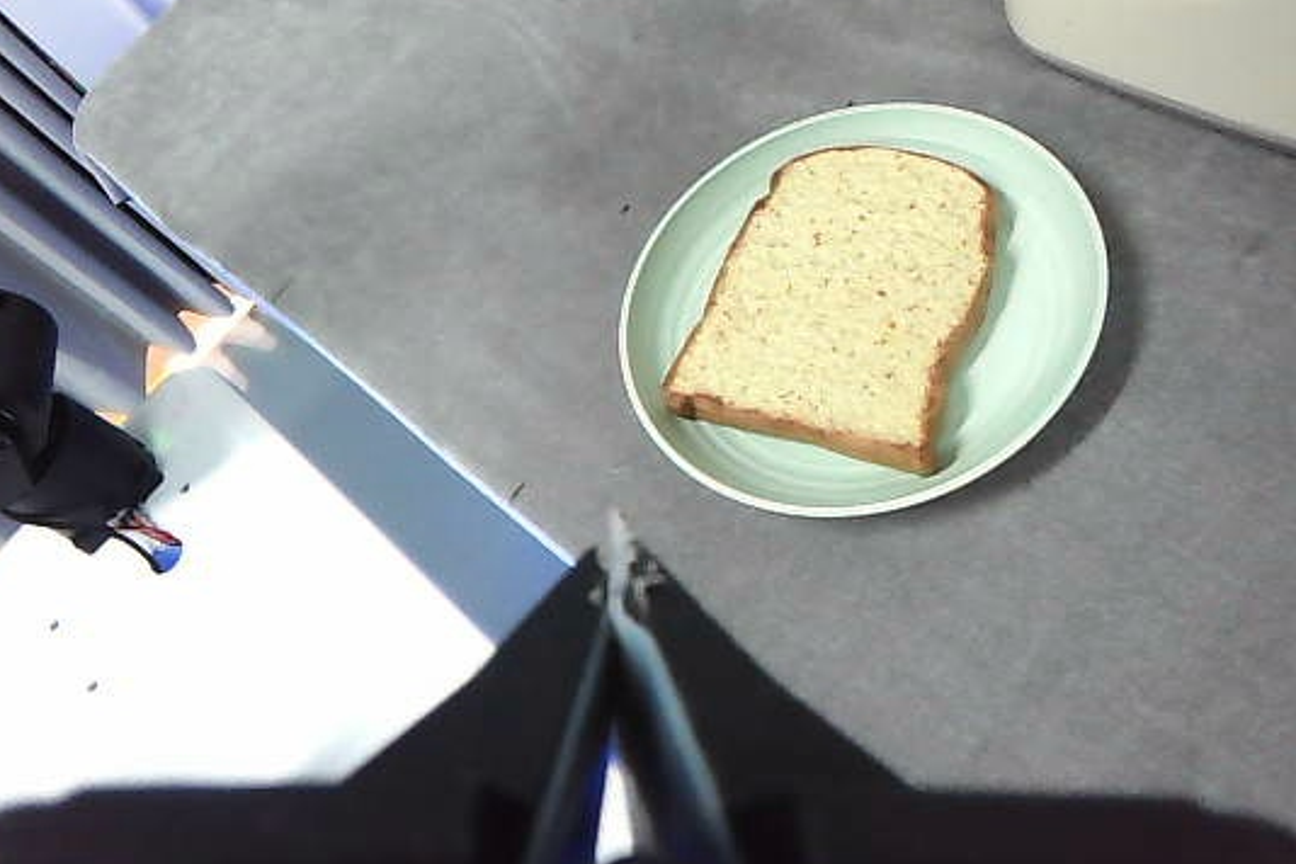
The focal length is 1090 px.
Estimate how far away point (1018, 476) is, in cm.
40.6
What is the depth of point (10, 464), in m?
0.466
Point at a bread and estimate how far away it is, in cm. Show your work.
Location: (850, 292)
Edges: (725, 262), (969, 334)
Apparent size = sqrt((969 - 725)**2 + (334 - 262)**2) = 254 px
Real size ~ 10.9 cm
Distance from the camera = focal length * real size / apparent size = 1090 * 10.9 / 254 = 46.8 cm
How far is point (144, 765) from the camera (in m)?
0.488
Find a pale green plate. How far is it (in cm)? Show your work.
Location: (1027, 355)
Edges: (622, 370), (1105, 250)
Apparent size = sqrt((1105 - 622)**2 + (370 - 250)**2) = 498 px
Real size ~ 19.5 cm
Distance from the camera = focal length * real size / apparent size = 1090 * 19.5 / 498 = 42.7 cm
